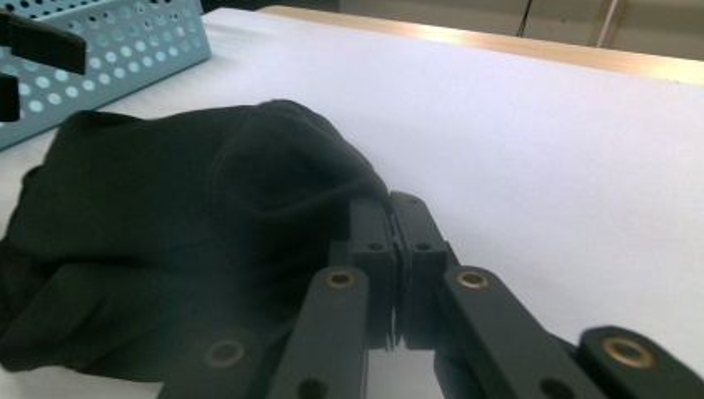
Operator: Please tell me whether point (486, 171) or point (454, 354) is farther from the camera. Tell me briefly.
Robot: Farther: point (486, 171)
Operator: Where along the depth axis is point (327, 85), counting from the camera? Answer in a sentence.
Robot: It's 13.2 in away.
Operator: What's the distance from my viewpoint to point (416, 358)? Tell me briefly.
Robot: Looks like 5.8 in.
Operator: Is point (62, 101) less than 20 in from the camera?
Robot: yes
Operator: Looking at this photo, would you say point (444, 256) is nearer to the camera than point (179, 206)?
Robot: yes
